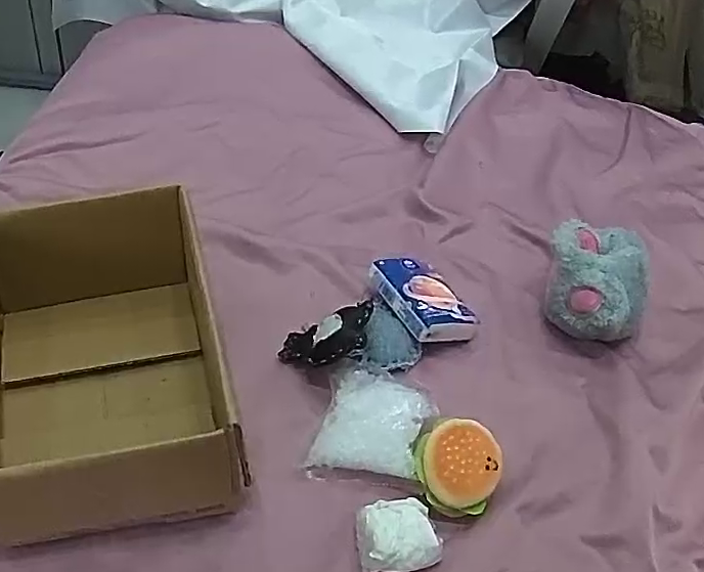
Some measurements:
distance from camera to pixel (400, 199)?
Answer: 621 mm
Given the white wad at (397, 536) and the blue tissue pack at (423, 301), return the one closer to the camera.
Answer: the white wad
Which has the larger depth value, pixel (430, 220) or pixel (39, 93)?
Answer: pixel (39, 93)
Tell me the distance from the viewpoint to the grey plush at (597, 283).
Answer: 489 mm
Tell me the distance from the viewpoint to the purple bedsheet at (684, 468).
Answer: 468 mm
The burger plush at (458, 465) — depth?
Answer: 424 mm
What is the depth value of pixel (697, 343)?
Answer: 543 mm
